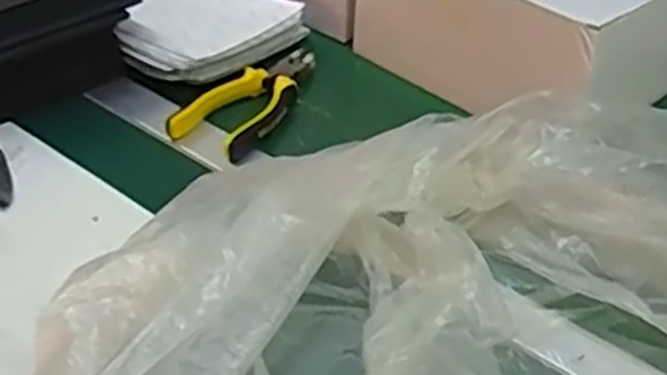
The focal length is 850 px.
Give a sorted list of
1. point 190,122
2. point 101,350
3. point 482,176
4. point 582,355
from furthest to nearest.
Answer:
1. point 190,122
2. point 482,176
3. point 582,355
4. point 101,350

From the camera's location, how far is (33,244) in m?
0.571

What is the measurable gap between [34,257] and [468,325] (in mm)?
281

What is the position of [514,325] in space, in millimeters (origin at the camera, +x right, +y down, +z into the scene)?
(105, 81, 491)

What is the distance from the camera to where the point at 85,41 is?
2.233 feet

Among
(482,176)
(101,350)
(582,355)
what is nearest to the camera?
(101,350)

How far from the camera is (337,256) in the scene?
1.763 feet

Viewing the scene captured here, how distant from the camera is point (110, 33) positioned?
69.5 cm

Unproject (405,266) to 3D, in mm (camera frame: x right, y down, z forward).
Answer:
(45, 49, 528)

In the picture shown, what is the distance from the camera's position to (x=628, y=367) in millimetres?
492

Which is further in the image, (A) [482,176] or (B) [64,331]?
(A) [482,176]

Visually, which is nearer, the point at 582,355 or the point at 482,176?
the point at 582,355

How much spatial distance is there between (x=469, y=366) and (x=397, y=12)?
14.94 inches

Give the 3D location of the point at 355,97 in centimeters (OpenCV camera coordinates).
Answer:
(2.0, -7.8, 74.2)

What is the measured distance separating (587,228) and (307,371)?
0.202 m

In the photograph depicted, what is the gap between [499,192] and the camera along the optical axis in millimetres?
563

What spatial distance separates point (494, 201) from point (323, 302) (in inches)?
5.35

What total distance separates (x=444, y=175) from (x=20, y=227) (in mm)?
282

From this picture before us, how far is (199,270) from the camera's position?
0.459 metres

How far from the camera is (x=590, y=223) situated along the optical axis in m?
0.535

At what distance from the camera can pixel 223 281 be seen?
0.455m

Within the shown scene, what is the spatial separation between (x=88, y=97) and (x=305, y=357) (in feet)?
1.052

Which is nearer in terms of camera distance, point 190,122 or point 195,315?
point 195,315
